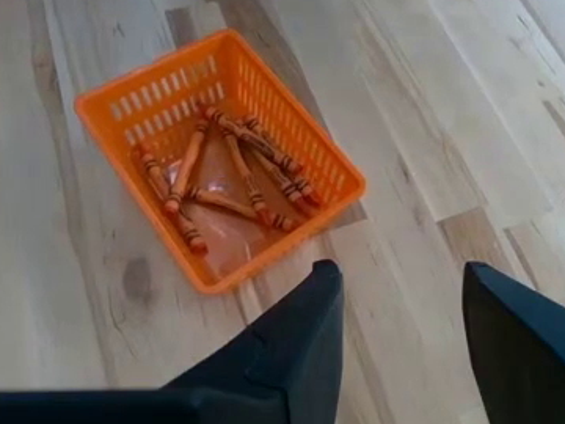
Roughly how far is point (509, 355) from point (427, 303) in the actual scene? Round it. Best guess: 0.26 meters.
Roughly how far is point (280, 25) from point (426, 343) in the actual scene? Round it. Best guess: 0.28 meters.
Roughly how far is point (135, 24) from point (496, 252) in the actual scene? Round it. Best guess: 0.33 meters.
